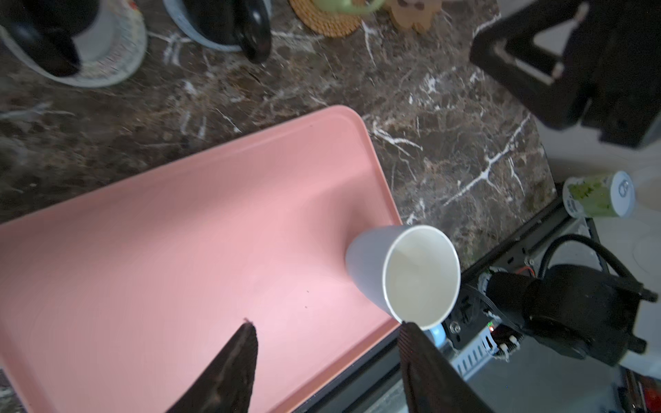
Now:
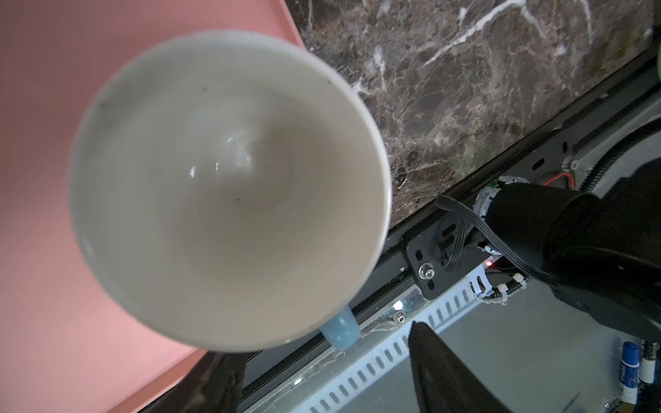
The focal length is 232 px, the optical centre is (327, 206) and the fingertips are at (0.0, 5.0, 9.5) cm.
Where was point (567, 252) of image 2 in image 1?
[532, 316]
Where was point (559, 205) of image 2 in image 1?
[524, 286]
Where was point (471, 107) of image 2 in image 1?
[468, 226]
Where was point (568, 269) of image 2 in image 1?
[534, 326]
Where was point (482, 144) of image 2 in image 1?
[476, 247]
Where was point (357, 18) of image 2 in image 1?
[412, 186]
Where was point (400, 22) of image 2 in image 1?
[431, 187]
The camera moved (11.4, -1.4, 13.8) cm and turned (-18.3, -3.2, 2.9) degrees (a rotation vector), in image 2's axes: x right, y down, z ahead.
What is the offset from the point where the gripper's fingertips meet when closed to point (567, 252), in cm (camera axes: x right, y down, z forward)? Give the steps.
Match in image 1: (532, 316)
Lens distortion: small, but non-square pixels can throw off triangulation
Depth: about 15.3 cm
Right of the camera: about 16.0 cm
Down from the camera: about 2.8 cm
Offset = (right, down, depth) - fingertips = (16.0, 2.8, 15.3) - (0.0, 5.0, 9.5) = (16.0, -2.2, 5.8) cm
Between the fingers? no
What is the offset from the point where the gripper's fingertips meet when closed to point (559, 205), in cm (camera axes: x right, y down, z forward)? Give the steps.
Match in image 1: (524, 286)
Lens distortion: small, but non-square pixels can throw off triangulation
Depth: about 16.4 cm
Right of the camera = (x - centre x) * depth / focal length = (559 - 327) * 16.4 / 232 = 16.4 cm
Down from the camera = (y - centre y) * depth / focal length = (205 - 206) * 16.4 / 232 = -0.1 cm
Offset = (right, down, depth) - fingertips = (16.4, -0.1, 16.4) - (0.0, 5.0, 9.5) = (16.4, -5.1, 6.9) cm
Between the fingers? no
